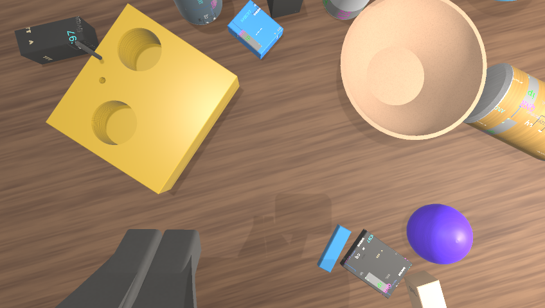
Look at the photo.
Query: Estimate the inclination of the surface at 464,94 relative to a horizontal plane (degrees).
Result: 54°
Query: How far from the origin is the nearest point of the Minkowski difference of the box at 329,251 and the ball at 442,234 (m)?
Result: 0.063 metres
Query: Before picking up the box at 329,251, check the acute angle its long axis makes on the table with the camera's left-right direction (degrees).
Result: 62°
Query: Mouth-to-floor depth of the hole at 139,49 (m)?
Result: 0.046 metres
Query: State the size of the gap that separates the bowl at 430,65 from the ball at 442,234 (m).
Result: 0.077 metres
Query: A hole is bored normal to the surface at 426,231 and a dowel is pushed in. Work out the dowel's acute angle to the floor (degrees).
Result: 39°
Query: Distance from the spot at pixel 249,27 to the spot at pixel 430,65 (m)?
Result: 0.223 metres
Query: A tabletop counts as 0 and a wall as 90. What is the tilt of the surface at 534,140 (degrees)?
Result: 58°
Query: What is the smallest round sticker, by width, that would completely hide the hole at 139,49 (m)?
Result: 0.045 metres
